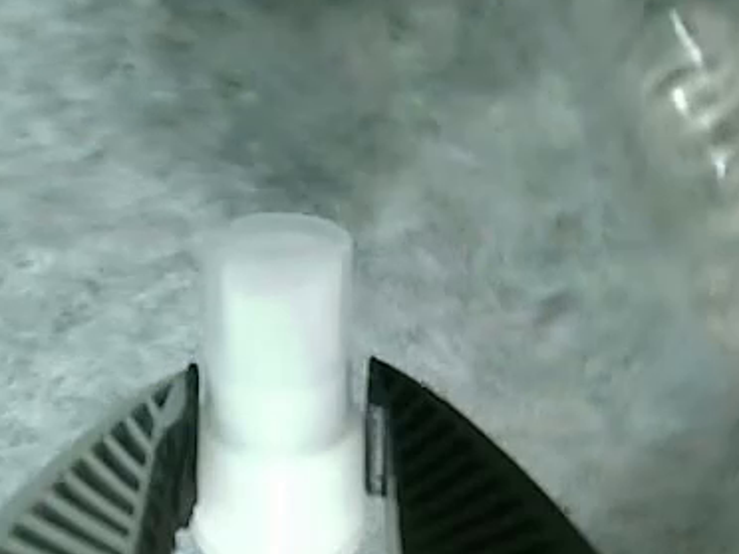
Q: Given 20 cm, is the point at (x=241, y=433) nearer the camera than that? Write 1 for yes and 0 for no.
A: 1
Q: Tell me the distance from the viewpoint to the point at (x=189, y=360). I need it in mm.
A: ~157 mm
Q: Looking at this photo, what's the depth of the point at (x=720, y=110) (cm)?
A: ~14.9 cm
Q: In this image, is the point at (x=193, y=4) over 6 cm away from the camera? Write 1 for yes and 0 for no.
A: 1
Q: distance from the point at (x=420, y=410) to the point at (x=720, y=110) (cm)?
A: ~7.2 cm
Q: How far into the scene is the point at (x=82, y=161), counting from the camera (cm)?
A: ~13.3 cm
